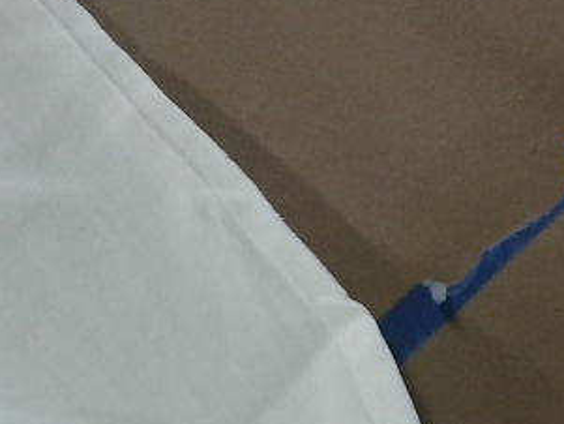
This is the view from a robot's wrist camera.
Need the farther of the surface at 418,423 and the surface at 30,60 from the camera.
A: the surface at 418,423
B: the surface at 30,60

B: the surface at 30,60

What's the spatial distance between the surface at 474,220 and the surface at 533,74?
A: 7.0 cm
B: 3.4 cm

B: 3.4 cm

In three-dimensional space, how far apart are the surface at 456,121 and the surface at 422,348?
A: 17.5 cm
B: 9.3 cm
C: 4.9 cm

C: 4.9 cm

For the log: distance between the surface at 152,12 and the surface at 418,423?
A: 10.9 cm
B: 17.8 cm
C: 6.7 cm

A: 10.9 cm

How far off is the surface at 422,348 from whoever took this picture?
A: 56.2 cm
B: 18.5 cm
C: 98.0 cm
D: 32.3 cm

B: 18.5 cm

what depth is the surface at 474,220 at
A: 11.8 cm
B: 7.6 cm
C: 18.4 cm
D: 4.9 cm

C: 18.4 cm

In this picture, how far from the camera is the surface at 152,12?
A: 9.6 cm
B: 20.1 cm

B: 20.1 cm

